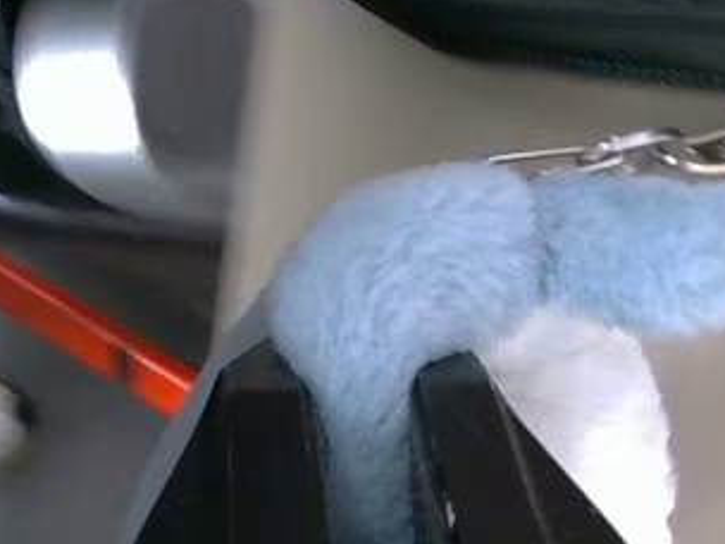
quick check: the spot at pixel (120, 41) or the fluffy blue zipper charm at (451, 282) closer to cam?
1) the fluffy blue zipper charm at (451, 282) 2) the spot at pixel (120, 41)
1
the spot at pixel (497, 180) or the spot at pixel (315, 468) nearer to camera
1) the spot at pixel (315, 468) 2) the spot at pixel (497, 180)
1
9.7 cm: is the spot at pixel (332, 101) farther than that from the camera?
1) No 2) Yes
2
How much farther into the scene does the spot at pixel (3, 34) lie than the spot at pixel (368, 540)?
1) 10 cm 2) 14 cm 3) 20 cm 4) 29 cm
3
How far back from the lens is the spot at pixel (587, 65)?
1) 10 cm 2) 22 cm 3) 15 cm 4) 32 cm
3
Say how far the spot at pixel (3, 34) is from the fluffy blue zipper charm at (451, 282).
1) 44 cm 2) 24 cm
2
